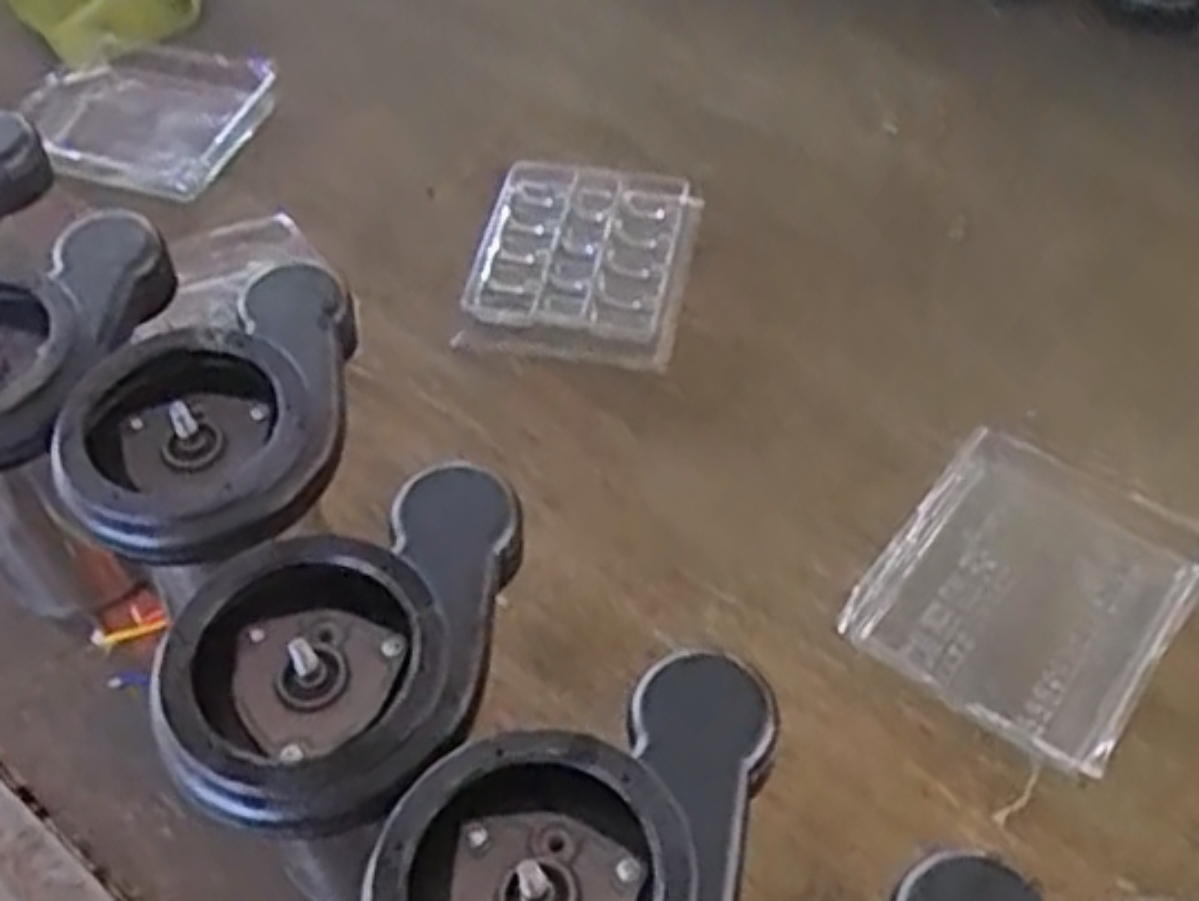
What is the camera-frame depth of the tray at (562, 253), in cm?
85.1
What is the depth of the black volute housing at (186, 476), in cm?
57.7
